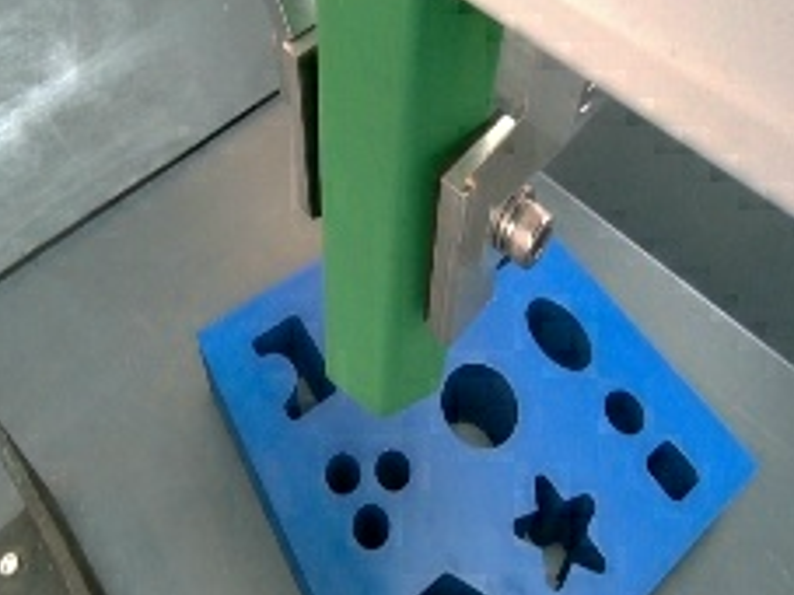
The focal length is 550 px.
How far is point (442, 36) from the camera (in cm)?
10.0
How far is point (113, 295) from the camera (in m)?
0.401
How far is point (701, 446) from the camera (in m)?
0.297
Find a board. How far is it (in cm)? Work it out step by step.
Location: (645, 516)
Edges: (297, 572), (692, 392)
Size in the image = √((692 − 297)² + (572 − 392)²) = 434 px
Physical size ≈ 23.5 cm
Depth = focal length × physical size ÷ size in the image = 550 × 23.5 ÷ 434 = 29.8 cm
